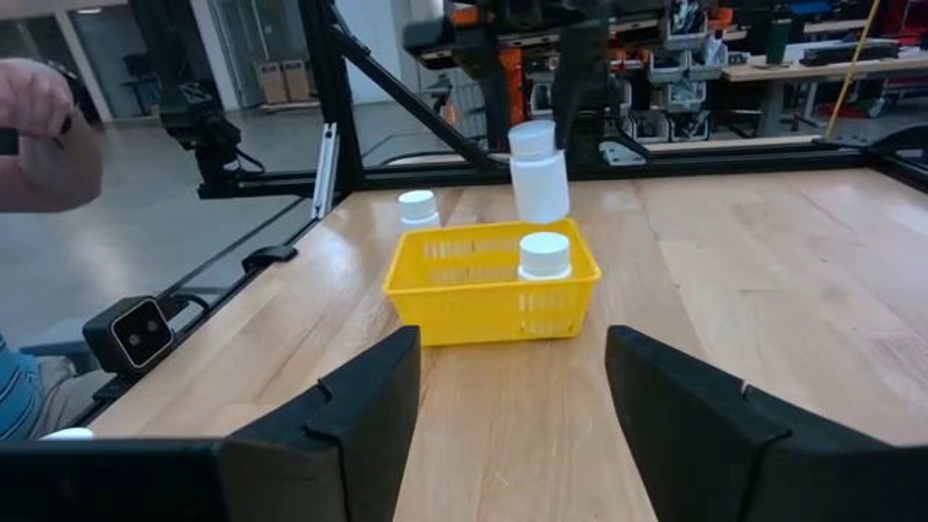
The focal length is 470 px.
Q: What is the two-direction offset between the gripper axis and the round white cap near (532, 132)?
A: right: 3.6 centimetres, up: 2.5 centimetres
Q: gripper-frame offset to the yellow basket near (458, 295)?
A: left: 1.6 centimetres, down: 7.9 centimetres, forward: 20.0 centimetres
